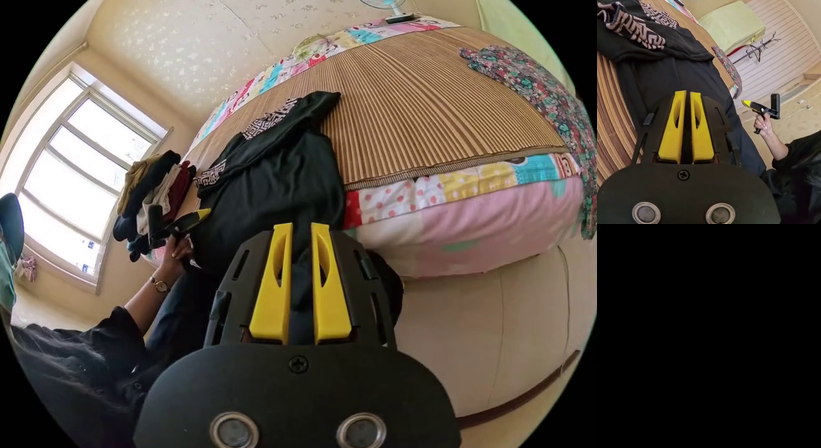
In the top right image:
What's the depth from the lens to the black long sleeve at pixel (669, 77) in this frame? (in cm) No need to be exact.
18 cm

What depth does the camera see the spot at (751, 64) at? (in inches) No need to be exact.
87 in

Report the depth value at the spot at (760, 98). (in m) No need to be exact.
2.51 m

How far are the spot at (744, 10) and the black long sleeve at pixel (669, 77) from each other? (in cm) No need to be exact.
257 cm

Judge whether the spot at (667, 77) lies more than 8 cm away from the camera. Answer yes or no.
yes

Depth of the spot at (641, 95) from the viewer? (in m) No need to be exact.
0.12 m

